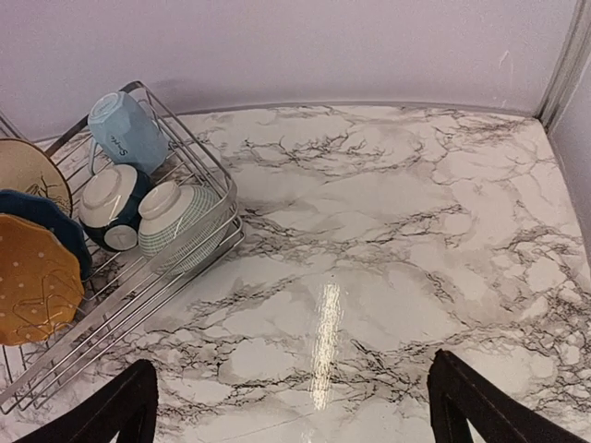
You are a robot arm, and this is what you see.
[request] Which is it in the photo: is the pale blue mug to the left or to the right of the blue plate at (38, 209)?
[reply] right
[request] Up or down in the image: which way must the pale blue mug move to reach the blue plate at (38, 209)?
[reply] down
